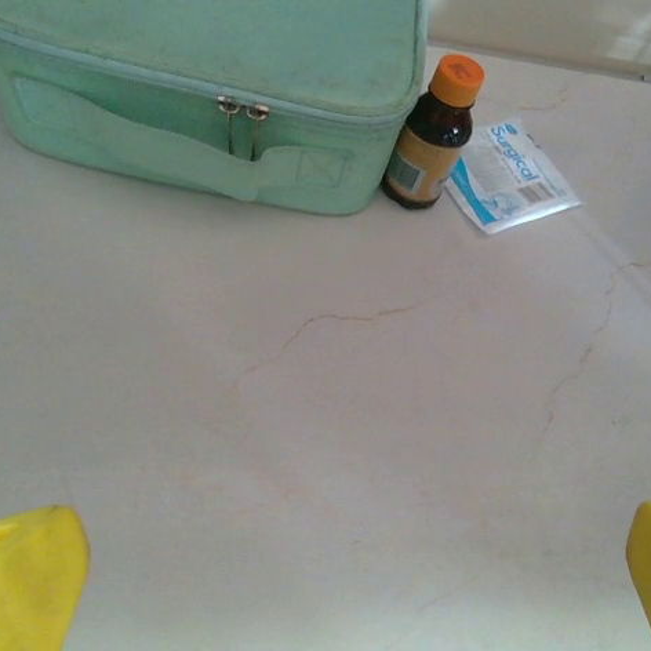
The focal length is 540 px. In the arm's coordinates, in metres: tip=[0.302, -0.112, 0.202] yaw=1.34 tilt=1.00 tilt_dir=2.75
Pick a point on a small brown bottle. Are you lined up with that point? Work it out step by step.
Small brown bottle: at (436, 130)
Going straight down, the gripper lands at: (261, 607)
Gap right in the picture ≈ 0.080 m
Gap up in the picture ≈ 0.257 m
Picture right, in the arm's axes = (cos(yaw), sin(yaw)) = (cos(1.34), sin(1.34)) = (0.229, 0.973)
Picture up, in the arm's axes = (-sin(yaw), cos(yaw)) = (-0.973, 0.229)
Move = gap right * picture right + gap up * picture up = 0.080 * (0.229, 0.973) + 0.257 * (-0.973, 0.229) = (-0.232, 0.137) m
Target = tip + move = (0.302, -0.112) + (-0.232, 0.137) = (0.070, 0.025) m
Length of the move = sqrt((-0.232)^2 + 0.137^2) = 0.269 m
Lined up (within 0.02 m)? 0.269 >= 0.02, so no
